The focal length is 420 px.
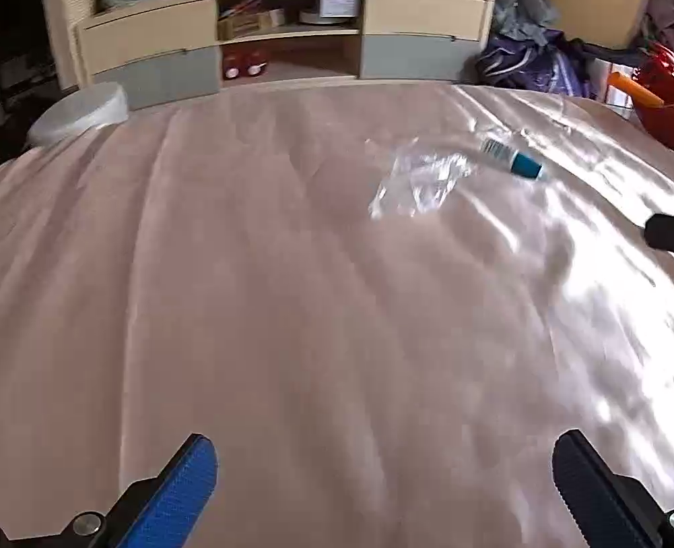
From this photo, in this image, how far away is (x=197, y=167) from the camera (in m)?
0.329

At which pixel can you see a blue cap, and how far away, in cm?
(520,161), 33.1 cm

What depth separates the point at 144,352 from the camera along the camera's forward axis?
19.8cm

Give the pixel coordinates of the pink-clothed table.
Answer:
[286, 358]

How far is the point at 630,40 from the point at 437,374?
2.028 m

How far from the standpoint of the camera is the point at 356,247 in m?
0.256

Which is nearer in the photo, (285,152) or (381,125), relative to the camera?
(285,152)

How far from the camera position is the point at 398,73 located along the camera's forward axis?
55.85 inches

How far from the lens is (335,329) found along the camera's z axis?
210 millimetres

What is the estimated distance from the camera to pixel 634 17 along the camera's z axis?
1.236m

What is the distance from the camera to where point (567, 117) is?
1.477ft

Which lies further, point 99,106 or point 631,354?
point 99,106

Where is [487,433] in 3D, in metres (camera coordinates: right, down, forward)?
(0.067, 0.071, 0.167)

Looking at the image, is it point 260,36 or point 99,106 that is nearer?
point 99,106

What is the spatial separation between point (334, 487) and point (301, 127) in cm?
32.6

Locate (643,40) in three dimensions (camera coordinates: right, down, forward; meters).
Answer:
(1.338, -1.140, 1.293)

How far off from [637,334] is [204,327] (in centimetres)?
25.6

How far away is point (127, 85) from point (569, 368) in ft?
4.984

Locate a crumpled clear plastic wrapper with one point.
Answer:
(421,179)

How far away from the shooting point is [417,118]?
404 millimetres
